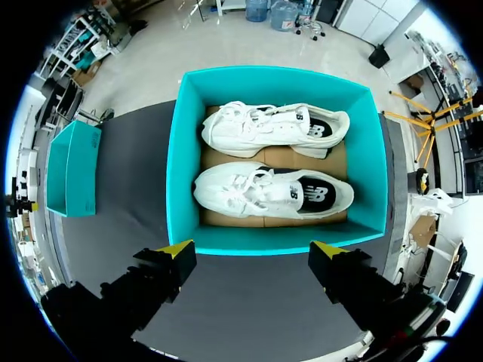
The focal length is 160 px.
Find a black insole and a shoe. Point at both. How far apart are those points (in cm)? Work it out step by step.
Black insole: at (319, 191), depth ≈ 29.2 cm
Shoe: at (247, 188), depth ≈ 24.5 cm
Offset in the image plane ≈ 13.9 cm
Depth offset = 29.2 - 24.5 = 4.7 cm
Straight-line distance = √(offset in the image plane² + depth offset²) = √(13.9² + 4.7²) = 14.7 cm
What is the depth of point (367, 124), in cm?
25.2
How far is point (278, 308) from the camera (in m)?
0.336
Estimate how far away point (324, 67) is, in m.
1.144
